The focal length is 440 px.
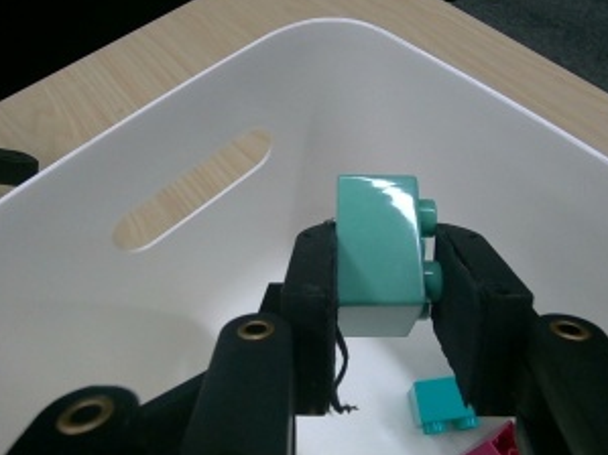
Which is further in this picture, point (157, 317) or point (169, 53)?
point (169, 53)

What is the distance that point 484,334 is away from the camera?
0.239 ft

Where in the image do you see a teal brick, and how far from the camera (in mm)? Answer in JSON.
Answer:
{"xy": [379, 256], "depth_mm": 98}

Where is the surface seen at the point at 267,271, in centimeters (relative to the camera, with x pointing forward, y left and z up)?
(27.8, 2.2, -2.7)

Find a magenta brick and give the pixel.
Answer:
[487,453]

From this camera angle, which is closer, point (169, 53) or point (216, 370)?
point (216, 370)

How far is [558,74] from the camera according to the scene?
0.34 meters

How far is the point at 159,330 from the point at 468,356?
0.20m

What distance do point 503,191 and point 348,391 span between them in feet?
0.45

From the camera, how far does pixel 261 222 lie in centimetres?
25.1

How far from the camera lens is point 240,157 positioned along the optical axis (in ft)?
1.12

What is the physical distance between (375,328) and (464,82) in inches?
3.83

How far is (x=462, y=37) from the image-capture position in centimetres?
38.0

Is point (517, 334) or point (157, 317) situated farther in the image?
point (157, 317)

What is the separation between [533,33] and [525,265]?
1.36 metres

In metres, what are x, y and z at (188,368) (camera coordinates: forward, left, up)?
(0.258, 0.065, -0.081)

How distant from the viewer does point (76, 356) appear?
0.608 ft

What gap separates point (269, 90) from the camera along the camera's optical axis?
0.636 feet

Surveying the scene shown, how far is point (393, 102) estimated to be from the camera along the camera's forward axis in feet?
0.62
